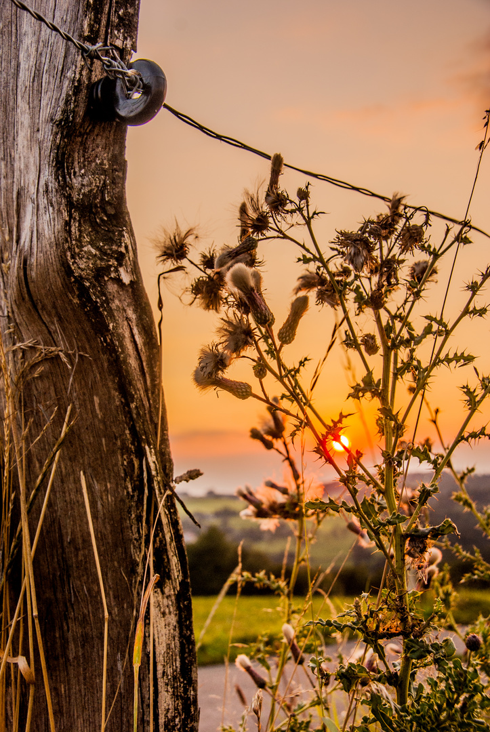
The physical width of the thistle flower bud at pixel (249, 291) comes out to 0.01 m.
